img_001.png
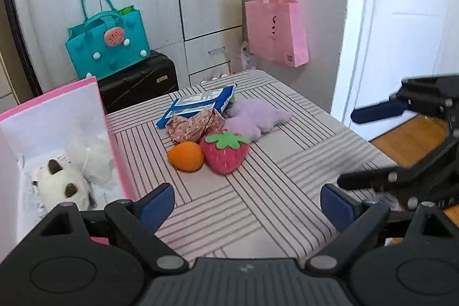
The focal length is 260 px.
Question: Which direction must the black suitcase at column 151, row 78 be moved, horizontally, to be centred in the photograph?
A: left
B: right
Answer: B

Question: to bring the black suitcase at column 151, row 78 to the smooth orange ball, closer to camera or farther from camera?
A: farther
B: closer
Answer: B

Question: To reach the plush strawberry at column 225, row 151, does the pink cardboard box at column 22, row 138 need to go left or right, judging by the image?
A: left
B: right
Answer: B

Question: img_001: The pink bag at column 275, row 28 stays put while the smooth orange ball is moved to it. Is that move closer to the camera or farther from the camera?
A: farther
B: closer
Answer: A

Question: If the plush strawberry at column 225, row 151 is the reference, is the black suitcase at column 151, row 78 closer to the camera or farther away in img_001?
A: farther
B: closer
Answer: A

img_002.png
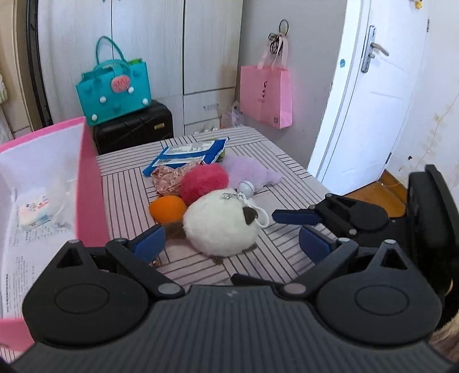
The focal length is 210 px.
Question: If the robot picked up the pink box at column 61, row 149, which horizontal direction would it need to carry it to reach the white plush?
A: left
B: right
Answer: B

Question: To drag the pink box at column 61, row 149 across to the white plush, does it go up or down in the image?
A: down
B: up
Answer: A

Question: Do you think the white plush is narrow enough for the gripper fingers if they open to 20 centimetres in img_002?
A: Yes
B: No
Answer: A

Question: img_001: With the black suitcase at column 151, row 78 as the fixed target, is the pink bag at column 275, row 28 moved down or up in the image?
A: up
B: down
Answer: B

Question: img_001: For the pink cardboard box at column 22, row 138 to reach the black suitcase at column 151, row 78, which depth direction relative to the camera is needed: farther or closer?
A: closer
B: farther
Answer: B

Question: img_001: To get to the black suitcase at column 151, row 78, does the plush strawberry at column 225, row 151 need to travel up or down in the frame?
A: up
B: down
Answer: A

